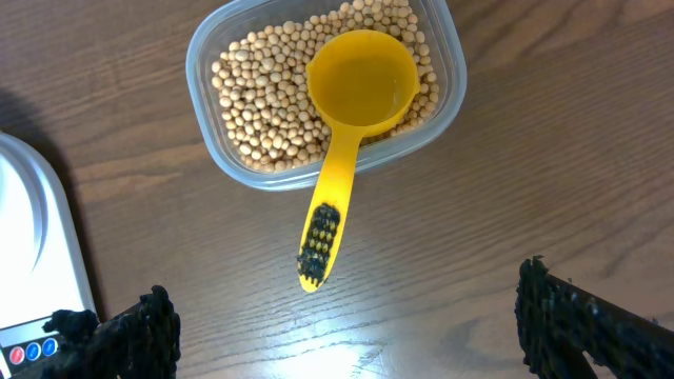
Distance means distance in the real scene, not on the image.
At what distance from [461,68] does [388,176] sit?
100mm

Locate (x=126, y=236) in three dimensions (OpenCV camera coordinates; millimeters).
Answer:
(-170, 40, 280)

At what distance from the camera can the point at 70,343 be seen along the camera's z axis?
6.8 cm

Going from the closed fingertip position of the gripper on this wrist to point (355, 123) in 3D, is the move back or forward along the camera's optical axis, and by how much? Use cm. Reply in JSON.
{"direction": "forward", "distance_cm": 11.4}

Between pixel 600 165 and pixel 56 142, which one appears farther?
pixel 56 142

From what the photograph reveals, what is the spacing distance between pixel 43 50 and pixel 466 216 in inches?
14.76

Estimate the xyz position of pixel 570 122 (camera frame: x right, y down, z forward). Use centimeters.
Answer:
(18.3, -5.0, 26.2)

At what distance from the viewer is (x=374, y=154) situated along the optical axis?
7.96 inches

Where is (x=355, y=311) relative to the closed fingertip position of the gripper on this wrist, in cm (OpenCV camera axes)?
(1.7, 6.2, 17.4)

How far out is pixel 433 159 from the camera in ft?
0.877

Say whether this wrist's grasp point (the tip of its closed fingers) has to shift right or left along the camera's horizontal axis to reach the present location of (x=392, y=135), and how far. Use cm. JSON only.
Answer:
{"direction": "right", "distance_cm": 3.7}

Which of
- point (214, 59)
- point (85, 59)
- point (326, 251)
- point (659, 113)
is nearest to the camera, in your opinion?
point (326, 251)

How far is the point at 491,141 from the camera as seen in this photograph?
26.5 cm

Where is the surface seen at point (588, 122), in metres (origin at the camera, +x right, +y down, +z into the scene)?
(0.196, -0.050, 0.261)

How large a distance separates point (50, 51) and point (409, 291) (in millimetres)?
358

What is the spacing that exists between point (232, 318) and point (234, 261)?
0.151ft

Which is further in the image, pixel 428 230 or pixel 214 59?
pixel 428 230

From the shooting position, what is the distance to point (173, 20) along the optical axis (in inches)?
11.02

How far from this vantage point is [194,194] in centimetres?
27.7

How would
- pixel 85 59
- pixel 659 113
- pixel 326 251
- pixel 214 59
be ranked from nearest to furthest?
pixel 326 251 → pixel 214 59 → pixel 659 113 → pixel 85 59

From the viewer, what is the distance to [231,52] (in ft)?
0.720

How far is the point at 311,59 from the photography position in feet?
0.745

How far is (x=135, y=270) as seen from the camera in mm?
279

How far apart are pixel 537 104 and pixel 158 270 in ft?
1.081

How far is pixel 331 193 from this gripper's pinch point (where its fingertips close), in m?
0.100

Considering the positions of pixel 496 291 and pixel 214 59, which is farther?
pixel 496 291

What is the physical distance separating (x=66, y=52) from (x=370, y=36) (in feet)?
0.853
